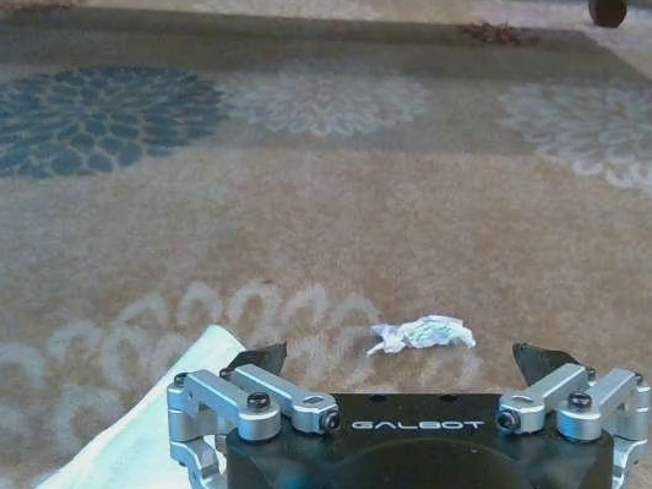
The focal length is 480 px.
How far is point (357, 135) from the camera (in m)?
0.649
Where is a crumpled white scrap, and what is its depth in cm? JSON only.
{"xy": [422, 335], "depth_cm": 36.4}
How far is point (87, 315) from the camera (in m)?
0.372
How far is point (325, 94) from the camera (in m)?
0.756
